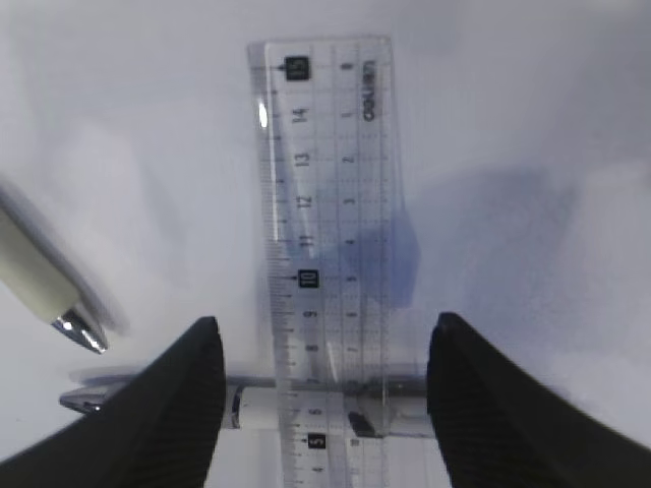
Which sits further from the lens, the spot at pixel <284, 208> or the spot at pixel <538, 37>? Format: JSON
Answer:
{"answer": "spot at pixel <284, 208>"}
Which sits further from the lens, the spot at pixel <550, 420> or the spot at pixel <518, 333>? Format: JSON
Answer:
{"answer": "spot at pixel <518, 333>"}
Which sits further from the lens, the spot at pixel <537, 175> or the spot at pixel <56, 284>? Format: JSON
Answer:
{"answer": "spot at pixel <56, 284>"}
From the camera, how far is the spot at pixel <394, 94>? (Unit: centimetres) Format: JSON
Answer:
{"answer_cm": 10.8}
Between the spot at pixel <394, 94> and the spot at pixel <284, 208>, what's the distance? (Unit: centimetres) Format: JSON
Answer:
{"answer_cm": 3.8}
